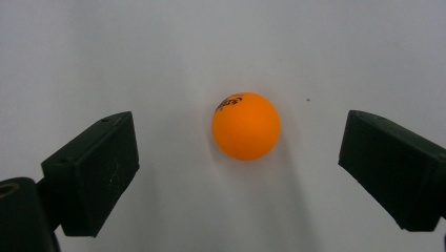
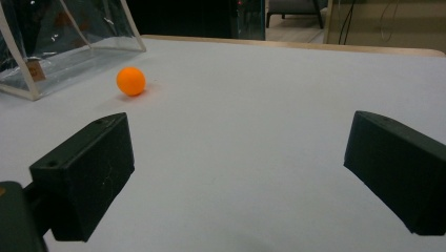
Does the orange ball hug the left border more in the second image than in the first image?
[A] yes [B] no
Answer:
A
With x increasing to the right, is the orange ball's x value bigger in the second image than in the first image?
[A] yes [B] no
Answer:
B
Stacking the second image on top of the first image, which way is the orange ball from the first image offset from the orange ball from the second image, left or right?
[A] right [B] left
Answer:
A
